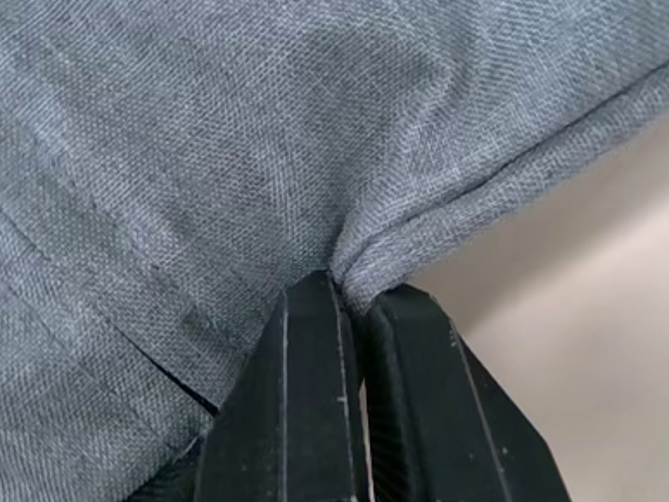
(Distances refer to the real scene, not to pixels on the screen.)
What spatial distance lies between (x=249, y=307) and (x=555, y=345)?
0.049 metres

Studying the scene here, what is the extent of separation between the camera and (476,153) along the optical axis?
8.4 centimetres

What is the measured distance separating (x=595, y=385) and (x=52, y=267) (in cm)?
8.4

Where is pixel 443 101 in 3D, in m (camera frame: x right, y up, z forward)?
(0.013, 0.019, 0.085)

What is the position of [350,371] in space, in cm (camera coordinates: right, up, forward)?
(0.2, -1.2, 7.1)

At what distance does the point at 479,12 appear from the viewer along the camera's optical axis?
3.25 inches

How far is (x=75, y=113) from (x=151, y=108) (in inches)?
0.41

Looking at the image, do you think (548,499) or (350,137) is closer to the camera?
(548,499)

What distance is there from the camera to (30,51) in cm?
8.9

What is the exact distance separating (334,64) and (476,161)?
0.022 meters

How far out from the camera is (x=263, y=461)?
0.202 ft

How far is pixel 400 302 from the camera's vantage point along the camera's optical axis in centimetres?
8.0

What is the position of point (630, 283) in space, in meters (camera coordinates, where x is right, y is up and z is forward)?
(0.046, -0.005, 0.109)

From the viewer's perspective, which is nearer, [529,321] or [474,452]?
[474,452]

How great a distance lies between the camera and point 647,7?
0.079m

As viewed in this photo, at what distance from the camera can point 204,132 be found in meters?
0.089

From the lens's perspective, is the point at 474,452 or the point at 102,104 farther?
the point at 102,104

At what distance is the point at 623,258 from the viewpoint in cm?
10.7

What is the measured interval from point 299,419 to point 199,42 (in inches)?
2.02

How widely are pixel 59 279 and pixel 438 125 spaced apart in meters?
0.054

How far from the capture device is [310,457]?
62 millimetres
